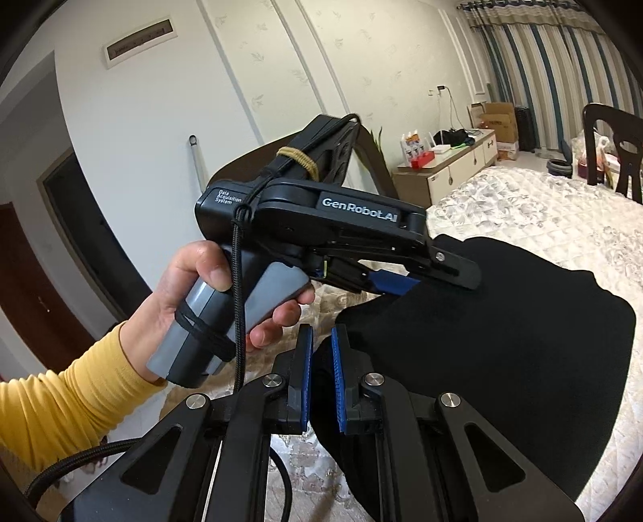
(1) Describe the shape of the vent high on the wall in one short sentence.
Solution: The vent is a long, narrow rectangle.
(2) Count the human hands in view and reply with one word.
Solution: One
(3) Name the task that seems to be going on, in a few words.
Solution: Handling a black cloth on a bed
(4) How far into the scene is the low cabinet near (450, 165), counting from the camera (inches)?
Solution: 58.9in
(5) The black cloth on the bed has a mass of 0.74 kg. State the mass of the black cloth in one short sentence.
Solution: The black cloth has a mass of 0.74 kg.
